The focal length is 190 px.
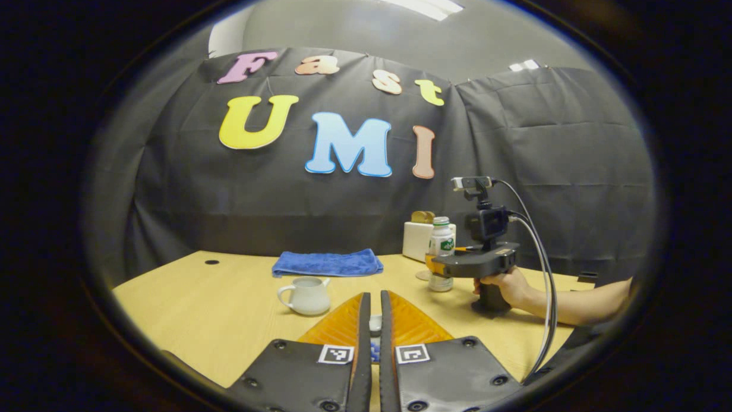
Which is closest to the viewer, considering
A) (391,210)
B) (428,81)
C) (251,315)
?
(251,315)

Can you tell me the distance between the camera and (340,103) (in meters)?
0.819

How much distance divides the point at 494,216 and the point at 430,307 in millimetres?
257

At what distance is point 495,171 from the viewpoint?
848mm

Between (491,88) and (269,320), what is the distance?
1.661 meters

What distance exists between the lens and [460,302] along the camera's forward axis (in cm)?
34.7

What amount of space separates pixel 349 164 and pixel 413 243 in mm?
476

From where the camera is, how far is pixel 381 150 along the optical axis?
2.833ft

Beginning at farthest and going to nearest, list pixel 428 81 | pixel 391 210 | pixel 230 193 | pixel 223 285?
pixel 428 81 → pixel 391 210 → pixel 230 193 → pixel 223 285

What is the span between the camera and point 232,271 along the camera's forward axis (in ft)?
1.571

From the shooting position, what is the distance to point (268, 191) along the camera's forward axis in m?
0.699

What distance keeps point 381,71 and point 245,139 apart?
0.924m

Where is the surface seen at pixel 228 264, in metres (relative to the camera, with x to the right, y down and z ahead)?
(-0.507, 0.238, 0.530)

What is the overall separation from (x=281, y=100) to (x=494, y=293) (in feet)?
3.641

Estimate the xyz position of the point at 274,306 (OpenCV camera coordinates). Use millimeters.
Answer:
(-202, 246, 325)

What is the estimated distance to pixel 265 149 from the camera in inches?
27.52

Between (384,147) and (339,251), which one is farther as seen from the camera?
(384,147)

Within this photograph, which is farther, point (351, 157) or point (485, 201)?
point (351, 157)

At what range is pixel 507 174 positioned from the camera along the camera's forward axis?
785 mm

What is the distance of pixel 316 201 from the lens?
0.759 metres

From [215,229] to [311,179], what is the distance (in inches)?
19.44

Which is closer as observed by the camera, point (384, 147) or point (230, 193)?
point (230, 193)

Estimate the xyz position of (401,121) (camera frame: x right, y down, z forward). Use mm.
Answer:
(189, -517, 918)
